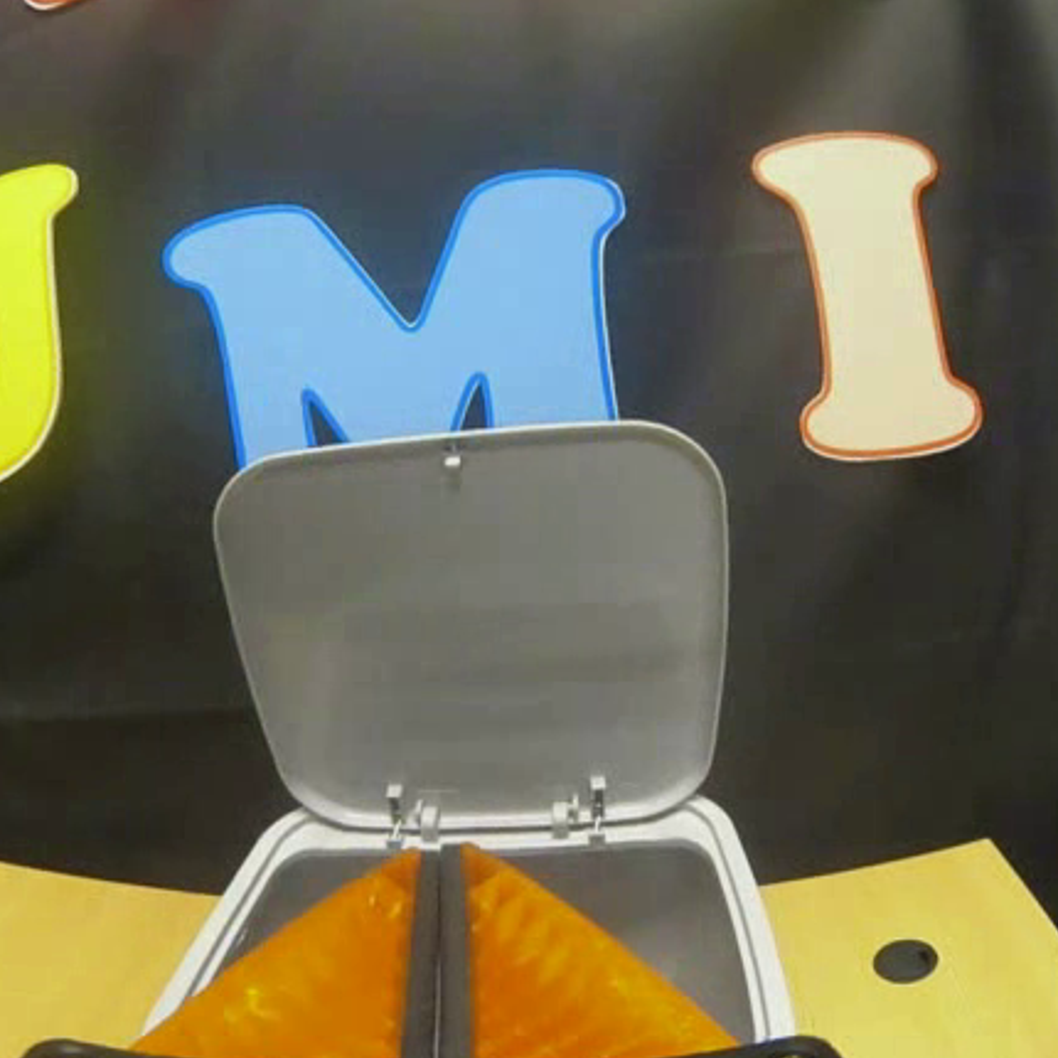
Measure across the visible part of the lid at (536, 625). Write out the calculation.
True size ≈ 19.1 cm
Edge pixels: (240, 643), (724, 614)
Apparent size = √((724 - 240)² + (643 - 614)²) = 485 px
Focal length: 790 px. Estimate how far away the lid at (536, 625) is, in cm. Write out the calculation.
Distance = focal length · true size / apparent size = 790 · 19.1 / 485 = 31.1 cm
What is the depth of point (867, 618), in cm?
56.5
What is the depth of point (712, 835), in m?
0.296
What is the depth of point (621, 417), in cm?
54.8
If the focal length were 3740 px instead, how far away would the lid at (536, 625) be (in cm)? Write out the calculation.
Distance = focal length · true size / apparent size = 3740 · 19.1 / 485 = 147.3 cm
